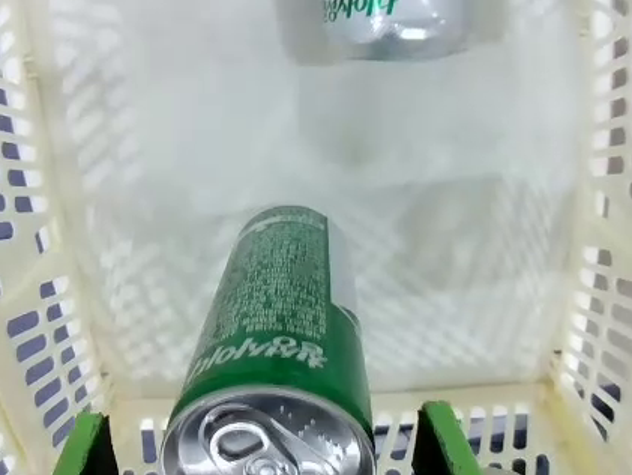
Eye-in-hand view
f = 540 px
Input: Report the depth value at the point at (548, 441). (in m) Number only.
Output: 0.231
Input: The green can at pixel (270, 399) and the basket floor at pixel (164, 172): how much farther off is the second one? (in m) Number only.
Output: 0.112
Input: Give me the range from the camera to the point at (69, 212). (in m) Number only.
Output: 0.231
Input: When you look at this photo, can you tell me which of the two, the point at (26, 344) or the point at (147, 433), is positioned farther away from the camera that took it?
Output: point at (147, 433)
